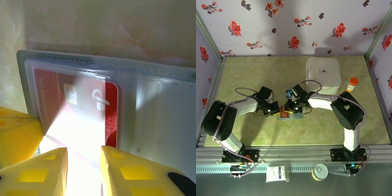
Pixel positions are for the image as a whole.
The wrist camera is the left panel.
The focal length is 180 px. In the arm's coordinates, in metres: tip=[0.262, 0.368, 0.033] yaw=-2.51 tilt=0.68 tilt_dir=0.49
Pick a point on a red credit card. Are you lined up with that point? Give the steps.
Red credit card: pixel (112, 112)
Where the gripper would land if lowered vertically: (92, 147)
Offset right in the image ≈ 0.011 m
Offset up in the image ≈ 0.025 m
Image right, in the arm's axes = (cos(yaw), sin(yaw)) = (cos(-2.51), sin(-2.51)) = (-0.807, -0.590)
Image up, in the arm's axes = (-sin(yaw), cos(yaw)) = (0.590, -0.807)
Move = offset right × image right + offset up × image up = 0.011 × (-0.807, -0.590) + 0.025 × (0.590, -0.807) = (0.006, -0.027) m
Goal = tip + move = (0.262, 0.368) + (0.006, -0.027) = (0.268, 0.341) m
Length of the move = √(0.006² + (-0.027)²) = 0.028 m
Lined up (within 0.02 m)? 0.028 ≥ 0.02, so no
